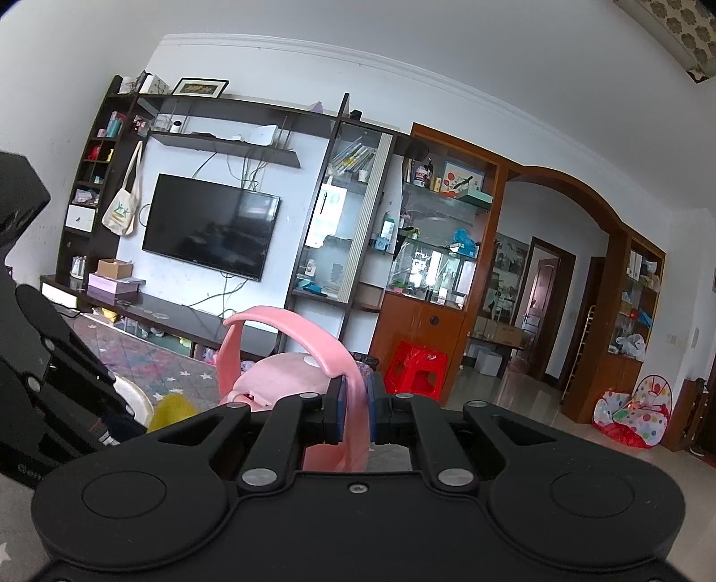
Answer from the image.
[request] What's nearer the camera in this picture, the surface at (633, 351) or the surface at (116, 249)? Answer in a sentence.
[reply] Measured from the camera, the closer of the surface at (633, 351) and the surface at (116, 249) is the surface at (116, 249).
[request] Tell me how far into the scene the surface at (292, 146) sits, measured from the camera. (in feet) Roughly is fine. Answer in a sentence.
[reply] The z-distance from the camera to the surface at (292, 146) is 7 feet.
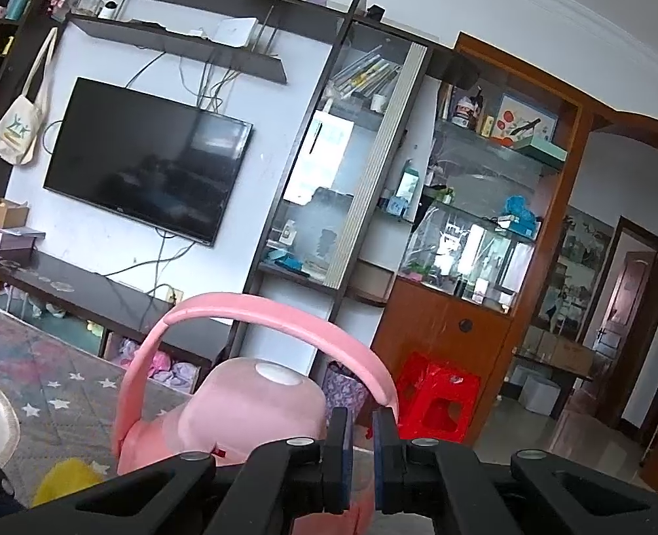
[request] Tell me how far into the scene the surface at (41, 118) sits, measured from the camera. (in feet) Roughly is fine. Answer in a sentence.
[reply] The z-distance from the camera to the surface at (41, 118) is 7 feet.
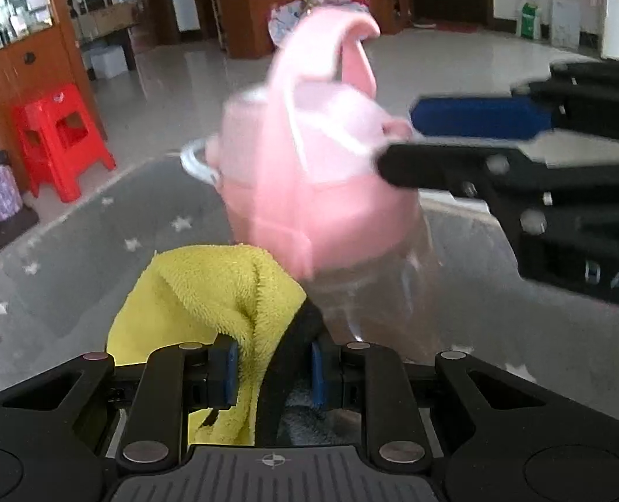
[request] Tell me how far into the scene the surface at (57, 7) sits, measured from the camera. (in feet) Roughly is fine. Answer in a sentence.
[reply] The z-distance from the camera to the surface at (57, 7) is 6 feet.
